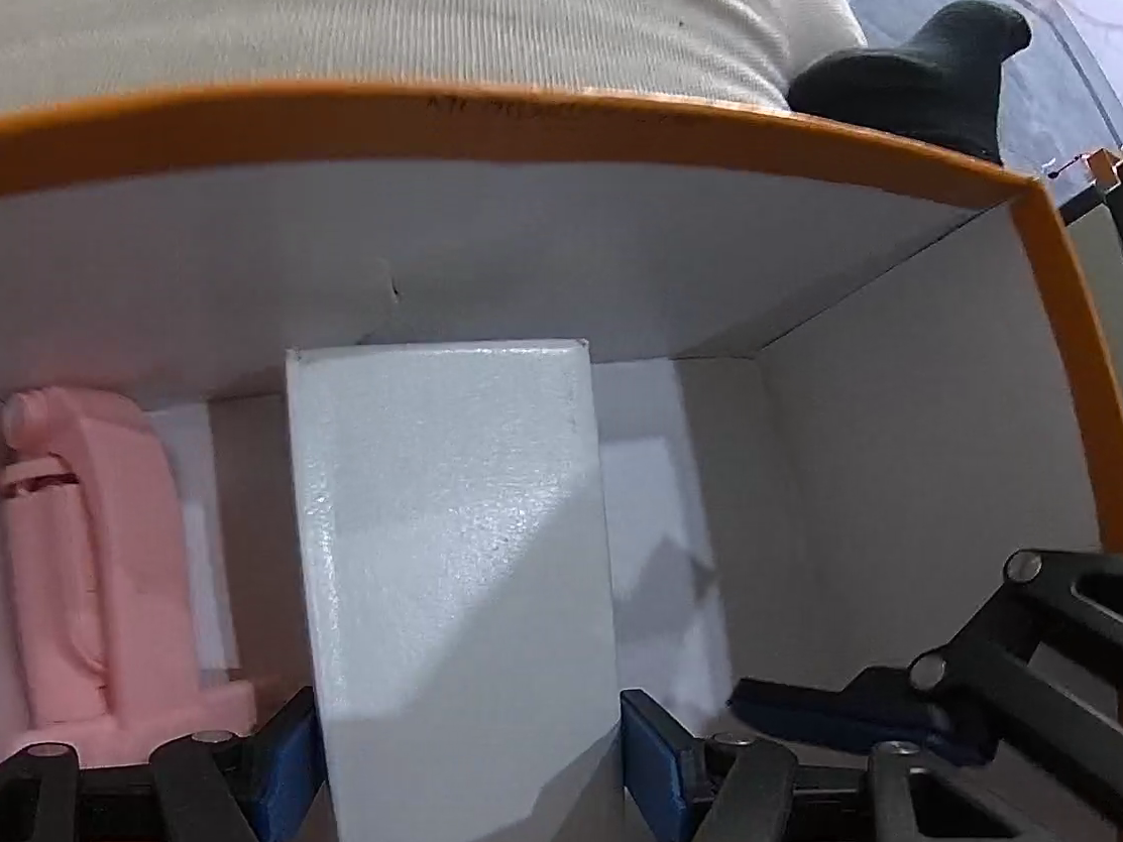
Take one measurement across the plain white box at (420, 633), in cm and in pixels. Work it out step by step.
True span ≈ 4.9 cm
Edge pixels: (310, 642), (614, 619)
Span in pixels = √((614 − 310)² + (642 − 619)²) = 305 px
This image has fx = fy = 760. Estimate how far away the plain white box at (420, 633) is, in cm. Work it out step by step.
Depth = focal length × true span / span in pixels = 760 × 4.9 / 305 = 12.2 cm
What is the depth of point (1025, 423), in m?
0.14
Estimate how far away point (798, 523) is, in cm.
20.7
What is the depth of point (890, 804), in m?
0.07
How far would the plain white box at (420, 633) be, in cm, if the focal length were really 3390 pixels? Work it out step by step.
Depth = focal length × true span / span in pixels = 3390 × 4.9 / 305 = 54.5 cm
